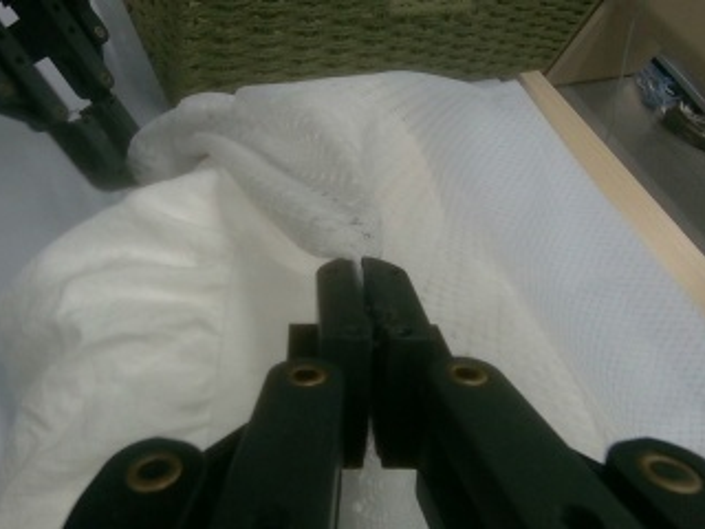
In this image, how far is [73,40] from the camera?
20.6cm

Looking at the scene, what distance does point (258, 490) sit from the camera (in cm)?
5.0

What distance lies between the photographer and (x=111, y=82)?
228 millimetres

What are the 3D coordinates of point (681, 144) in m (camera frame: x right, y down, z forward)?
(0.921, -0.339, 1.422)

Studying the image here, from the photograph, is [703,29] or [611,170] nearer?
[611,170]

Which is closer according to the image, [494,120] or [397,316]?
[397,316]

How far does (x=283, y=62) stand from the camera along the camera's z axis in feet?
1.04

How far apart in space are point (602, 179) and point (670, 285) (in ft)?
0.39

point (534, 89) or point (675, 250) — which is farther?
point (534, 89)

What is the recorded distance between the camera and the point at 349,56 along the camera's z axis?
0.34m

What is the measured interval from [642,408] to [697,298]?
0.15 metres

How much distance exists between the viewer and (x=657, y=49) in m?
1.44

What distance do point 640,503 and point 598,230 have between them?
35.3 cm

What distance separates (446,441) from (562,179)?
0.37 meters

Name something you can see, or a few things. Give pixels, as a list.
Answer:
- cloth (179, 289)

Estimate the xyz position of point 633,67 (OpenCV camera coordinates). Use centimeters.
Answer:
(81.0, -57.3, 145.5)

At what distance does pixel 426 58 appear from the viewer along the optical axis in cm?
37.8

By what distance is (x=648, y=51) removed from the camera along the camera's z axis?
1.43 meters
